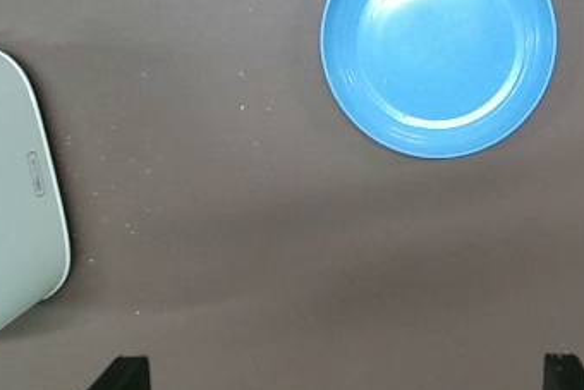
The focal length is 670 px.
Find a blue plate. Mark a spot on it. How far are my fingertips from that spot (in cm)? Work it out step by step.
Where the fingertips would meet: pixel (350, 368), depth ≈ 16.4 cm
Blue plate: pixel (438, 23), depth ≈ 57.2 cm
Ahead = object depth - fingertip depth = 57.2 - 16.4 = 40.8 cm
Right of the fingertips ≈ 5.1 cm
Down from the fingertips ≈ -14.3 cm
Straight-line distance = sqrt(ahead^2 + right^2 + down^2) = sqrt(40.8^2 + 5.1^2 + (-14.3)^2) = 43.5 cm
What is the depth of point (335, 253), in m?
0.603
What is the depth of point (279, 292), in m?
0.606
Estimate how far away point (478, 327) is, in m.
0.612
